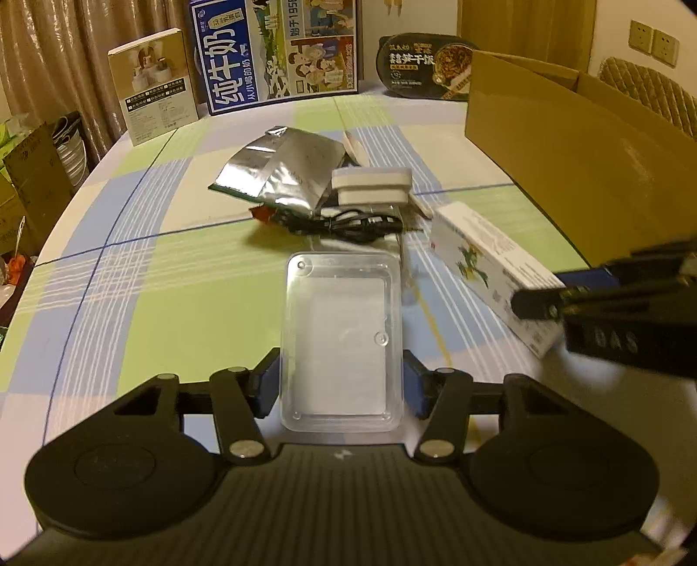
measured depth of the spot at (99, 279) - 24.6 cm
foreground pick, the spot at (568, 407) vs the spot at (546, 209) - the spot at (568, 407)
depth difference (the spot at (318, 9) farther than the spot at (566, 363)) - 22.9 cm
the spot at (296, 232) z-depth - 20.1 cm
Euclidean distance the spot at (318, 9) to the spot at (231, 270) - 46.7 cm
depth to the spot at (231, 270) - 24.6 cm
the spot at (296, 232) ↔ the spot at (546, 209) distance - 25.0 cm
